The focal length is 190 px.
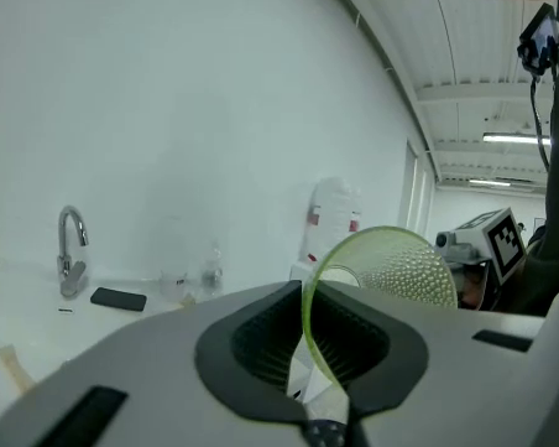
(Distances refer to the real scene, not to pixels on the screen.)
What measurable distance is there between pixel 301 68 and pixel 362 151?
80.6 centimetres

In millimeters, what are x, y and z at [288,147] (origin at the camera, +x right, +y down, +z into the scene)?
(39, -356, 832)

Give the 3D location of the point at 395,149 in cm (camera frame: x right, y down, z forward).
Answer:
(131.4, -82.0, 175.8)

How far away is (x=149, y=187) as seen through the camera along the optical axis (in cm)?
53.0

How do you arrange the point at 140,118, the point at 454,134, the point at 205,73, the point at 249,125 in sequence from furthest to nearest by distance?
the point at 454,134 → the point at 249,125 → the point at 205,73 → the point at 140,118

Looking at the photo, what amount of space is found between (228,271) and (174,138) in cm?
54.4

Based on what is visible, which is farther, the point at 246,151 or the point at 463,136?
the point at 463,136

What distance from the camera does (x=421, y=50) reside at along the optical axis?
105.5cm

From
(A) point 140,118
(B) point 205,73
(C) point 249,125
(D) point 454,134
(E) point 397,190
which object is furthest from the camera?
(D) point 454,134

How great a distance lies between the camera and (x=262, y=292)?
0.333ft

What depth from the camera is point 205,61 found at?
1.652 feet

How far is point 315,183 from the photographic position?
1.006 metres

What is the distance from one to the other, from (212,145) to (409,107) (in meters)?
2.883

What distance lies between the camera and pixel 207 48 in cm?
48.8

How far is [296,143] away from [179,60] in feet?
1.993

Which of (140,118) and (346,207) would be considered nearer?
(140,118)

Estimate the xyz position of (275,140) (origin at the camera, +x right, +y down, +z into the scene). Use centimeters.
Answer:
(-2.5, -36.7, 77.8)

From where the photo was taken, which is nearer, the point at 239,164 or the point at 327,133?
the point at 239,164

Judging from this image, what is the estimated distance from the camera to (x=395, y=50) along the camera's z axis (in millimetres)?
1060

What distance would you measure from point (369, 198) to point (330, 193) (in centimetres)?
80.6

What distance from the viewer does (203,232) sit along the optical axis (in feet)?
2.225

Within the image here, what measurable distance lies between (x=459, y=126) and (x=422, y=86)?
1.323 metres

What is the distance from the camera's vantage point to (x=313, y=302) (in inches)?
4.06
